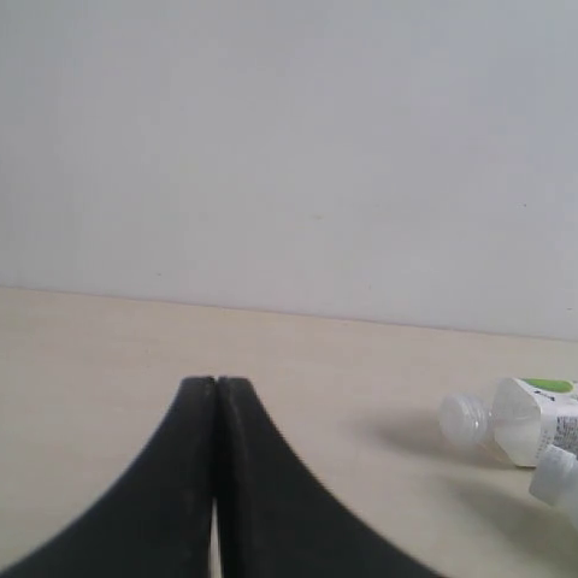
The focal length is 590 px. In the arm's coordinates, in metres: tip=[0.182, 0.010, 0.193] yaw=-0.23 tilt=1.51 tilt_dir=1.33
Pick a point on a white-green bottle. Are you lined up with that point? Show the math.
White-green bottle: pixel (532, 414)
Where the gripper would land if lowered straight down: below the image
Error right in the image: about 0.274 m
Error up in the image: about 0.287 m
Image right, in the arm's axes = (cos(yaw), sin(yaw)) = (cos(-0.23), sin(-0.23)) = (0.974, -0.228)
Image up, in the arm's axes = (-sin(yaw), cos(yaw)) = (0.228, 0.974)
Move = error right * image right + error up * image up = 0.274 * (0.974, -0.228) + 0.287 * (0.228, 0.974) = (0.332, 0.217) m
Target = tip + move = (0.182, 0.010) + (0.332, 0.217) = (0.514, 0.227) m
Distance to move = sqrt(0.332^2 + 0.217^2) = 0.397 m
Lined up (within 0.02 m)? 0.397 >= 0.02, so no
